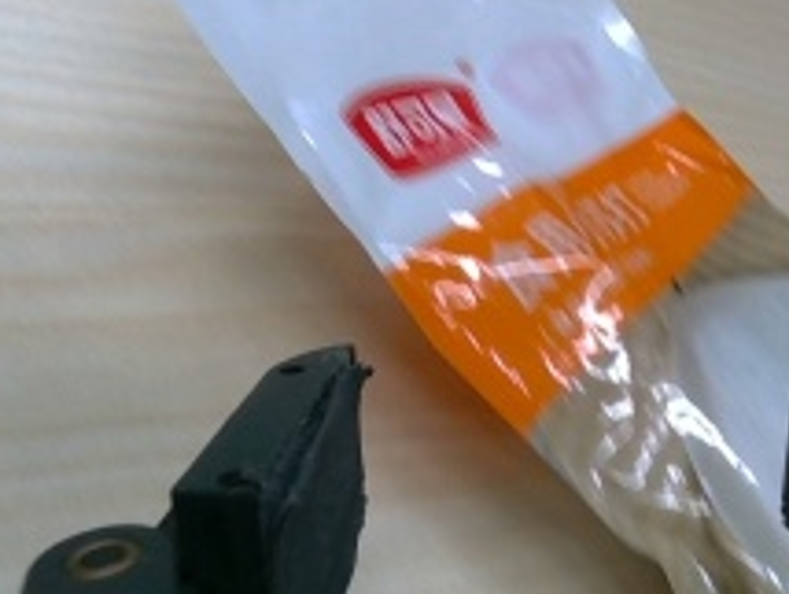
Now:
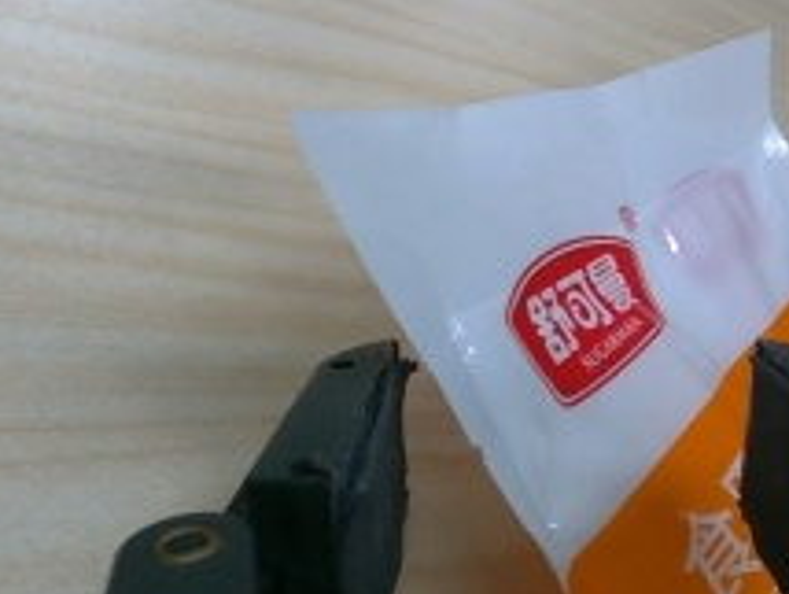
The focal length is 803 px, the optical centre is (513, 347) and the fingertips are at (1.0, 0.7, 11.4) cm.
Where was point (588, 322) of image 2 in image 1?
[423, 134]
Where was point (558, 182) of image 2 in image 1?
[394, 31]
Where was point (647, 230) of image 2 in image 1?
[483, 77]
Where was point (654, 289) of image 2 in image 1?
[488, 118]
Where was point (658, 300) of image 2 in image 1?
[491, 126]
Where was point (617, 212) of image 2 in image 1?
[454, 62]
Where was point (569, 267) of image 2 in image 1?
[405, 94]
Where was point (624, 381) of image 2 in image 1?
[454, 173]
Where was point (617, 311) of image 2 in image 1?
[451, 129]
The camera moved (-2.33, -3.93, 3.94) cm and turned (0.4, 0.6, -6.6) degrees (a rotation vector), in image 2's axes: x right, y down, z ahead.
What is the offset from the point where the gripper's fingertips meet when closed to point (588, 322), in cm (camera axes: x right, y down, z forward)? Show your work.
In image 1: (423, 134)
Lens distortion: small
Without the rotation = (423, 134) rotated by (-0.4, -0.6, 6.6) degrees = (439, 130)
Disparity in y = 130 − 322 = -192 px
Pixels from centre = 130 − 347 = -217 px
Depth = (focal length × move down − pixels from centre × move ahead) ÷ disparity = (803 × (-3.93) − (-217) × 3.94) ÷ (-192) = (-3155.79 − (-854.98)) ÷ (-192) = -2300.81 ÷ (-192) = 12.0 cm
Right of the camera = (x − centre x) × depth ÷ focal length = (588 − 513) × 12.0 ÷ 803 = 1.1 cm
Down from the camera = (y − centre y) × depth ÷ focal length = (322 − 347) × 12.0 ÷ 803 = -0.4 cm
From the fingertips = (right, down, depth) − fingertips = (1.1, -0.4, 12.0) − (1.0, 0.7, 11.4) = (0.1, -1.1, 0.6) cm
Would closing now pinch that exact spot? maybe
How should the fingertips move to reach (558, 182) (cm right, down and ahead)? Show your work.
In image 1: (394, 31)
Lens distortion: small
Without the rotation = (394, 31) rotated by (-0.4, -0.6, 6.6) degrees = (423, 25)
Disparity in y = 25 − 182 = -157 px
Pixels from centre = 25 − 347 = -322 px
Depth = (focal length × move down − pixels from centre × move ahead) ÷ disparity = (803 × (-3.93) − (-322) × 3.94) ÷ (-157) = (-3155.79 − (-1268.68)) ÷ (-157) = -1887.11 ÷ (-157) = 12.0 cm
Right of the camera = (x − centre x) × depth ÷ focal length = (558 − 513) × 12.0 ÷ 803 = 0.7 cm
Down from the camera = (y − centre y) × depth ÷ focal length = (182 − 347) × 12.0 ÷ 803 = -2.5 cm
From the fingertips = (right, down, depth) − fingertips = (0.7, -2.5, 12.0) − (1.0, 0.7, 11.4) = (-0.3, -3.2, 0.6) cm
Would closing now pinch that exact spot? no
